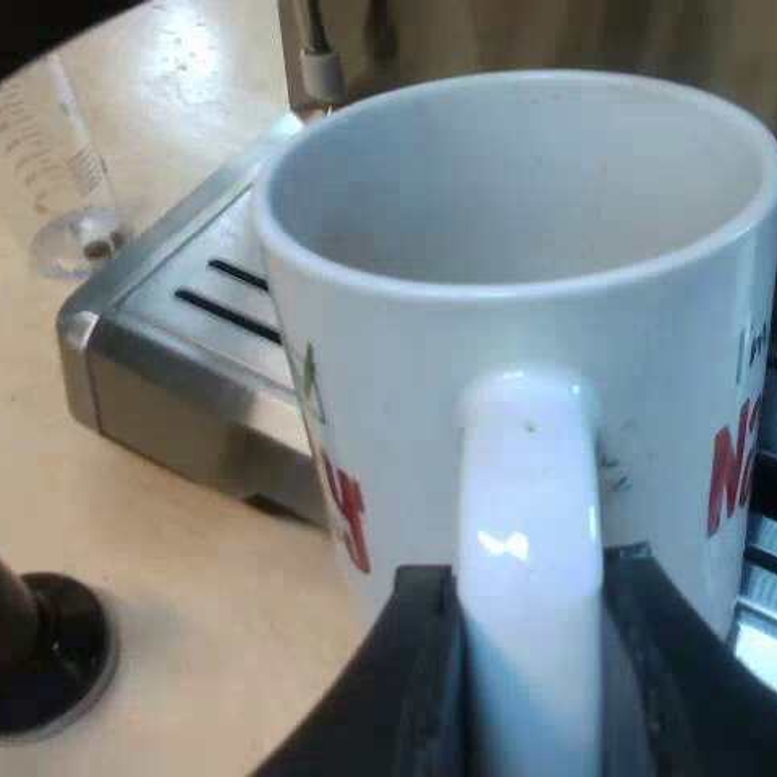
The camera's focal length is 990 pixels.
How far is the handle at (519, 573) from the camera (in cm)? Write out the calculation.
True size: about 1.5 cm
Endpoints: (455, 573), (601, 573)
Apparent size = 601 - 455 = 146 px
Distance from the camera = focal length * true size / apparent size = 990 * 1.5 / 146 = 10.2 cm
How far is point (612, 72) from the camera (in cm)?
28.4
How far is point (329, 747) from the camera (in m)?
0.074
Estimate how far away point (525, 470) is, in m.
0.112
